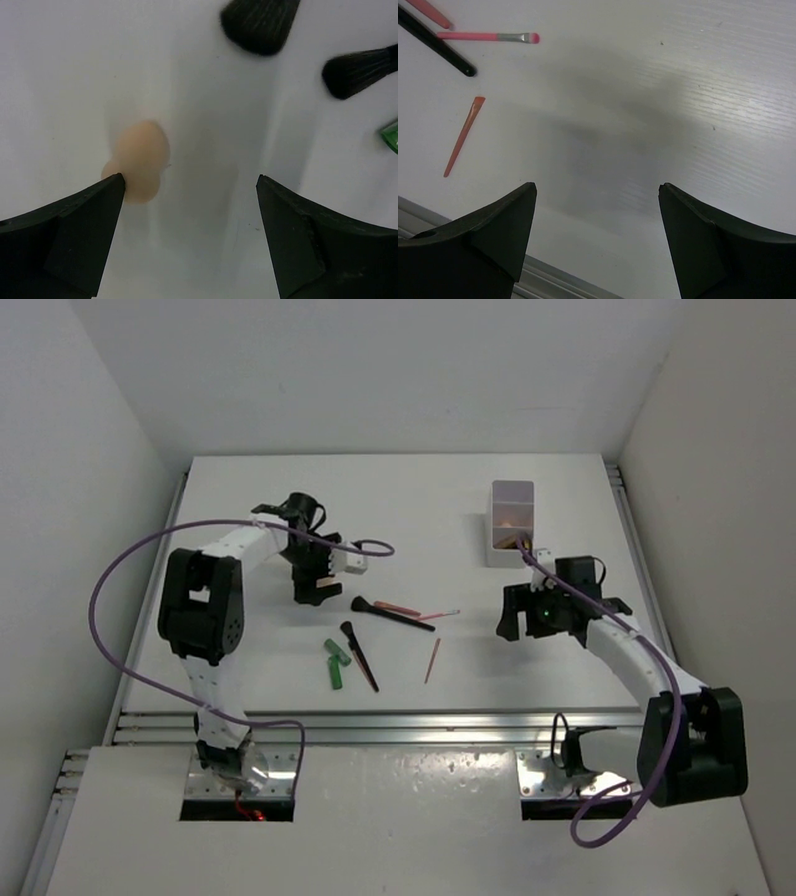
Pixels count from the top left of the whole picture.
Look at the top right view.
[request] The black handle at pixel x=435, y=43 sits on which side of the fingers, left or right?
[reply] My answer: left.
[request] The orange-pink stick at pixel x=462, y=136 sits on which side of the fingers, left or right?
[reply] My answer: left.
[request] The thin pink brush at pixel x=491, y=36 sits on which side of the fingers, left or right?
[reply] My answer: left.
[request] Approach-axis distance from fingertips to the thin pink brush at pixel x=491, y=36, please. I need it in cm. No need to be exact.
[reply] 14 centimeters in the pointing direction.
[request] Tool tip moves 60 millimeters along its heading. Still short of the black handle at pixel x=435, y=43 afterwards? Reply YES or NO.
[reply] YES.
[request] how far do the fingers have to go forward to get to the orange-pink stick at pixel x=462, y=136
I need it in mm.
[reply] 98 millimeters along the approach axis.
